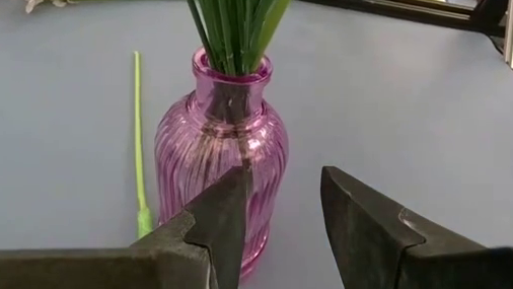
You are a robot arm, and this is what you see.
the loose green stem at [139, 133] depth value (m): 0.26
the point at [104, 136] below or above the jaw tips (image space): above
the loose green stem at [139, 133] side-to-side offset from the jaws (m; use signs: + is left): 0.10
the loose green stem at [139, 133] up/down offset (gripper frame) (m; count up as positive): -0.04
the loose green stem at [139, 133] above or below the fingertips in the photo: above
